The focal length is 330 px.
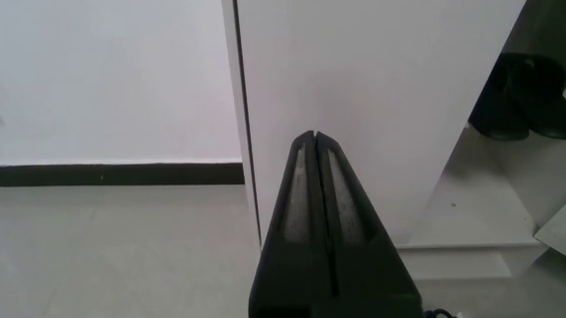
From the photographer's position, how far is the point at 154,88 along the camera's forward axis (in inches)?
24.74

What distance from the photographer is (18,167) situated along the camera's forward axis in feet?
2.52

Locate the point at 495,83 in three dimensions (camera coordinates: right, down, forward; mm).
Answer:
(318, -113, 480)

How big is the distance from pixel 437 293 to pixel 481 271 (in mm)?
102

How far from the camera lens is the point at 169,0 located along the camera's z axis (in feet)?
1.69

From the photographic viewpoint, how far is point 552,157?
518mm

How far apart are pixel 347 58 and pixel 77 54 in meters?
0.52

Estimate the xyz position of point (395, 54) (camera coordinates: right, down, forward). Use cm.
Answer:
(10.0, -9.4, 28.9)

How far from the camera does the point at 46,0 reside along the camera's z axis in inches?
20.29

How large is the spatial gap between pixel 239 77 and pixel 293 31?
0.207 feet

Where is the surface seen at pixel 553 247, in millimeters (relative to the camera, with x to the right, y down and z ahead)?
(444, 145, 524)

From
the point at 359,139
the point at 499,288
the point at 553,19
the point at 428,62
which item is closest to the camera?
the point at 428,62

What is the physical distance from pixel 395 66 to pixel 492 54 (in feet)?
0.29

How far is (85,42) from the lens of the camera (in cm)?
56.3

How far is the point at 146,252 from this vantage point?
0.69 m

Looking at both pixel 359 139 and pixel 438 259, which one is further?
pixel 438 259

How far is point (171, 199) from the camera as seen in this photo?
777 millimetres

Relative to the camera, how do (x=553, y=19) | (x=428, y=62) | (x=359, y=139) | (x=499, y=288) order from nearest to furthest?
(x=428, y=62)
(x=359, y=139)
(x=553, y=19)
(x=499, y=288)

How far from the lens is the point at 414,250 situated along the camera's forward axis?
658 millimetres

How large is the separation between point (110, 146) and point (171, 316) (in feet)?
1.28

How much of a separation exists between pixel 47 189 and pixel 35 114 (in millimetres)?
223

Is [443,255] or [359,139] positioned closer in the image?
[359,139]

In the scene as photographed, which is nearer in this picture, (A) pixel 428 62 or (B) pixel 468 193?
(A) pixel 428 62
